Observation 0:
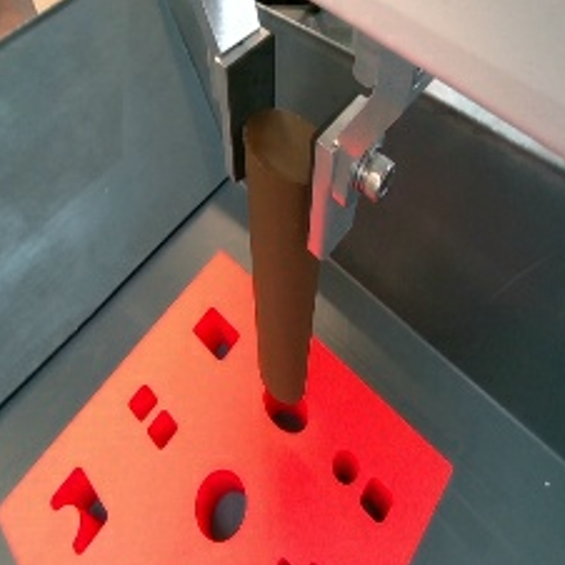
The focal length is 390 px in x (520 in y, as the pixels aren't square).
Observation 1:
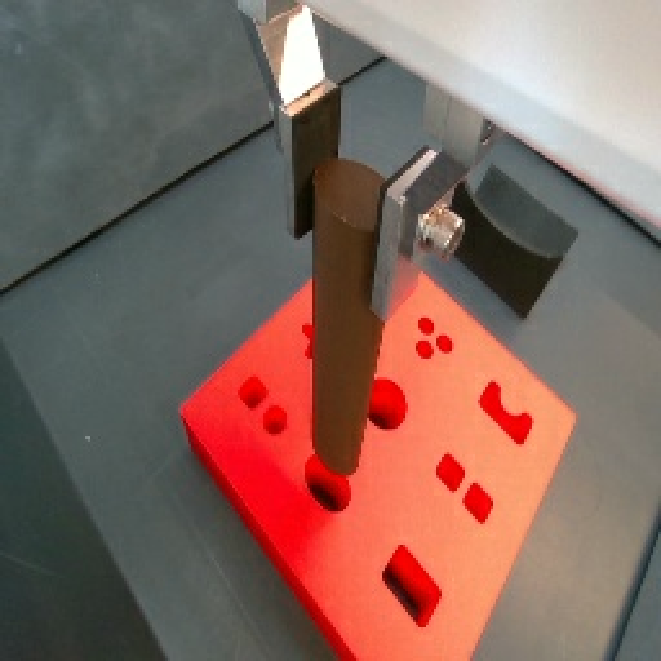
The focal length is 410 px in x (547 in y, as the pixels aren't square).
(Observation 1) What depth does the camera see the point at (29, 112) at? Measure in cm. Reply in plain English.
Roughly 38.4 centimetres.

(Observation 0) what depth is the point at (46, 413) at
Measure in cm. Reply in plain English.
34.9 centimetres, roughly.

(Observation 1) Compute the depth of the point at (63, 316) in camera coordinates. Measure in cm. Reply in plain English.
Estimated at 38.2 centimetres.

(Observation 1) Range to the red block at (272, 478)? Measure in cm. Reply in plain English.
Maybe 28.5 centimetres.

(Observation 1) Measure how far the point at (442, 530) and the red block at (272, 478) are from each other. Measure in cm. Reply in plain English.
It comes to 12.2 centimetres.

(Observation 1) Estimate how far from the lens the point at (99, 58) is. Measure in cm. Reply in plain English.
41.5 centimetres from the camera.

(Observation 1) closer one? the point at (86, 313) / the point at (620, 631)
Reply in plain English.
The point at (620, 631) is closest.

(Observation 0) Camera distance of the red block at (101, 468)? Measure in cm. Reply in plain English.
Maybe 27.7 centimetres.

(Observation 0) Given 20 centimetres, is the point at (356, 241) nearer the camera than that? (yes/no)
No.

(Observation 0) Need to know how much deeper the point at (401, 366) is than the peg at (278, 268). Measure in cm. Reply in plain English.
About 19.2 centimetres further away.

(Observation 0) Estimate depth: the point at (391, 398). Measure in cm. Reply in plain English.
Estimated at 33.9 centimetres.

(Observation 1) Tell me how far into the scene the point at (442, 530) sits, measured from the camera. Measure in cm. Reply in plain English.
That's 28.0 centimetres.

